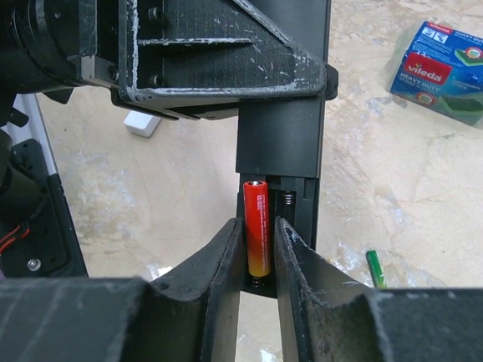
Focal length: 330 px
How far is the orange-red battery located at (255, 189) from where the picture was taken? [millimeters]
134
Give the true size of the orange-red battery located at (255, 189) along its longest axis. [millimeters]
41
